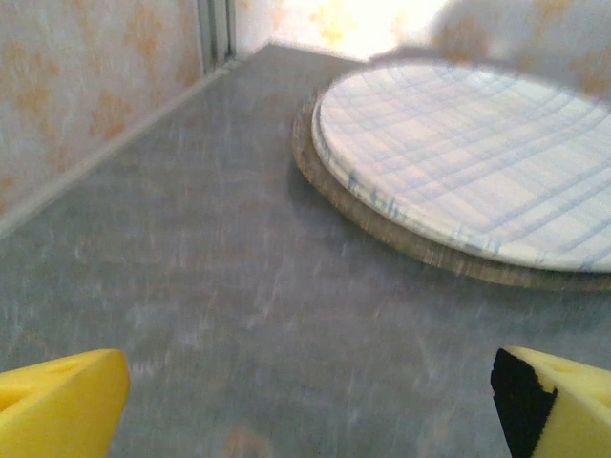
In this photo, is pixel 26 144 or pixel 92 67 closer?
pixel 26 144

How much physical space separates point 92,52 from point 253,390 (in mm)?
316

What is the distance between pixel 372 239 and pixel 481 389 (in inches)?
3.84

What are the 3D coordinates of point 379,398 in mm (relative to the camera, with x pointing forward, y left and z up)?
(158, -33, -71)

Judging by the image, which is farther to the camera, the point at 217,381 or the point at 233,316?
the point at 233,316

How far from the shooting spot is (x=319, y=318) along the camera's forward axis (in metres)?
0.18

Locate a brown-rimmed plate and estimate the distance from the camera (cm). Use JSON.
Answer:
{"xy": [382, 227], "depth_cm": 20.3}

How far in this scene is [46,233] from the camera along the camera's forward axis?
211 millimetres

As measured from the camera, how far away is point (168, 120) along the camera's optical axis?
31.3 cm

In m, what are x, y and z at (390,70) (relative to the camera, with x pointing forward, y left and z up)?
(0.350, -0.084, 0.150)

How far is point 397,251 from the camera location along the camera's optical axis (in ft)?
0.73

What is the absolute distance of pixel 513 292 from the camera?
0.21m

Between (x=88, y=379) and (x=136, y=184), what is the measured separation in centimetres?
18.8

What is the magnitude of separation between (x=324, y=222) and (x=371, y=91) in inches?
5.90

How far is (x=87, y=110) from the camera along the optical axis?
331mm

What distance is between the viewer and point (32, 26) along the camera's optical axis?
0.875 feet

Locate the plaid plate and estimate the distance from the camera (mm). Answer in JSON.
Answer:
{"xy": [468, 162], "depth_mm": 252}

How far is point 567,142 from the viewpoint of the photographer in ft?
0.93

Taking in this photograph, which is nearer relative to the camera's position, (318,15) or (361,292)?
(361,292)
